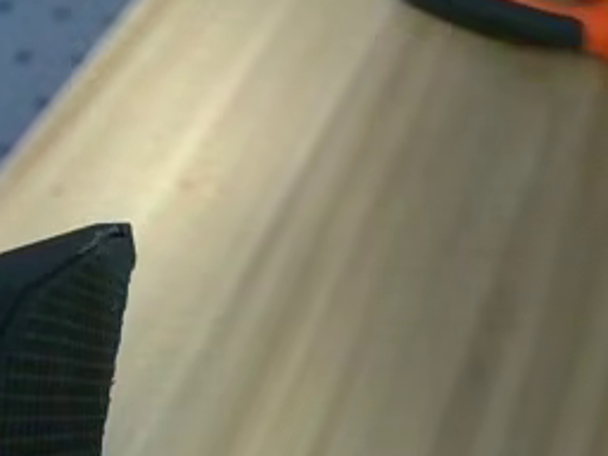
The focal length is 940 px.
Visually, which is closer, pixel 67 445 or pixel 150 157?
pixel 67 445

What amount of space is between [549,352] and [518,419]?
2.5 centimetres

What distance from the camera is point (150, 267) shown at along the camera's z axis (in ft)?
1.044

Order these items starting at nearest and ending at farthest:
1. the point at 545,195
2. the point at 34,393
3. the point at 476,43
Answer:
the point at 34,393, the point at 545,195, the point at 476,43

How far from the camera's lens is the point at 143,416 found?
0.952 ft

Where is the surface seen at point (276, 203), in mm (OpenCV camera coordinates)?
(-9, -9, 331)

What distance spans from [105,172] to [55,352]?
0.264 metres

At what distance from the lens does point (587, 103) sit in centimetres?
35.2

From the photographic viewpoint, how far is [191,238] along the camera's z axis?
32.4 cm

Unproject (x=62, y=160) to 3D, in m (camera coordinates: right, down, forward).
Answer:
(-0.086, -0.025, 0.344)

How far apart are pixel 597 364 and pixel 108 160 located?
0.600ft

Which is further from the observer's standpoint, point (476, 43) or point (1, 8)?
point (476, 43)

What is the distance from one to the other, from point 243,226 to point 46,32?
102 millimetres

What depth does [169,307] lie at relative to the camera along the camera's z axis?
12.21 inches

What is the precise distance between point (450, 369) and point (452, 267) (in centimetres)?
3.7

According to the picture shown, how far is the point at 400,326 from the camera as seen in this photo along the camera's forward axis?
0.303 m

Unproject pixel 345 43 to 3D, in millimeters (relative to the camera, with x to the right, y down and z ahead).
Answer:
(17, -74, 372)

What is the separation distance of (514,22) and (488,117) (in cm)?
4.3

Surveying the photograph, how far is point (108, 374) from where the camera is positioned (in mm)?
100

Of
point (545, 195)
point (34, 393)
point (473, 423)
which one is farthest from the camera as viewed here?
point (545, 195)

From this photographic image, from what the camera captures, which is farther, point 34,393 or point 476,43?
point 476,43

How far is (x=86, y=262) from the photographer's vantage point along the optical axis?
92 millimetres

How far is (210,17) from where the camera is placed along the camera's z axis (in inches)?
15.01
